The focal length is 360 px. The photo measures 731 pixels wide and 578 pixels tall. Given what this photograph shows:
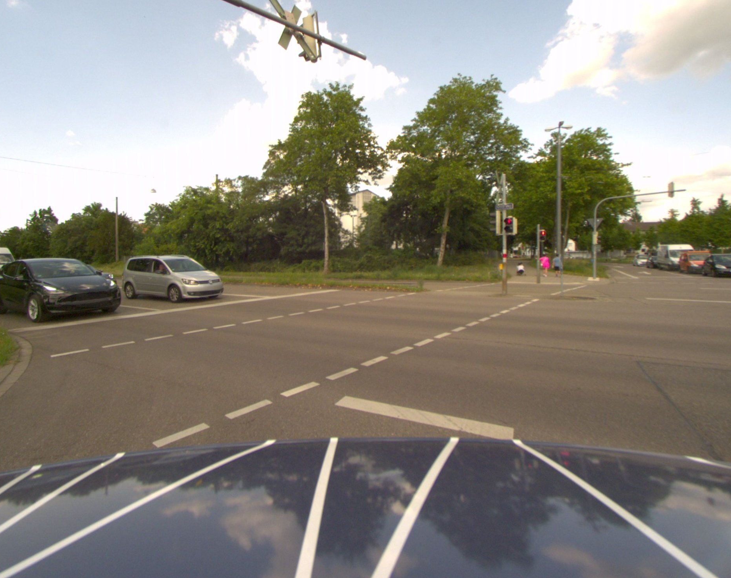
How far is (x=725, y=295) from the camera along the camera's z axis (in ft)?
48.5

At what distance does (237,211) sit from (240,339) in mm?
28508

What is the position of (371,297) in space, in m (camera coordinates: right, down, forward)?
(0.16, 0.29, 13.42)

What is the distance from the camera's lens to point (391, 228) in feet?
116

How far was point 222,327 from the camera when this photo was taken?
822 cm

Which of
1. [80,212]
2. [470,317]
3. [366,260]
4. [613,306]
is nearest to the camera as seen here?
[470,317]

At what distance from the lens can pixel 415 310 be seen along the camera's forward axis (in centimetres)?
1050

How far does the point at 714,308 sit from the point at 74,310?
17163mm

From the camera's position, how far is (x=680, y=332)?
7.82 metres

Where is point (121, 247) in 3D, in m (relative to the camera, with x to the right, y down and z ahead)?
(-39.16, -6.53, 53.24)

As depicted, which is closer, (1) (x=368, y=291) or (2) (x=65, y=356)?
(2) (x=65, y=356)

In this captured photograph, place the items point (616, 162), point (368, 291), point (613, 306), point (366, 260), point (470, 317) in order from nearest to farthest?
point (470, 317)
point (613, 306)
point (368, 291)
point (366, 260)
point (616, 162)

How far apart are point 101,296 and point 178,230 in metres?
26.6

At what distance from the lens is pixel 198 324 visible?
341 inches

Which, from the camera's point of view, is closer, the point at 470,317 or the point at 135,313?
the point at 470,317

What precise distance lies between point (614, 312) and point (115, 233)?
6454 centimetres

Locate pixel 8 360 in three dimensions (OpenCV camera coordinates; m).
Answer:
(-6.00, 1.20, 5.56)

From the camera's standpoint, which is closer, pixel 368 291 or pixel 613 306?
pixel 613 306

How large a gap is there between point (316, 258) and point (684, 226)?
40600 mm

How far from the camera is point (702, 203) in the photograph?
41.4 m

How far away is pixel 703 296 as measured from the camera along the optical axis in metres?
14.4

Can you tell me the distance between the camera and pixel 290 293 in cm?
1494

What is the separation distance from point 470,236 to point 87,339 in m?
35.3
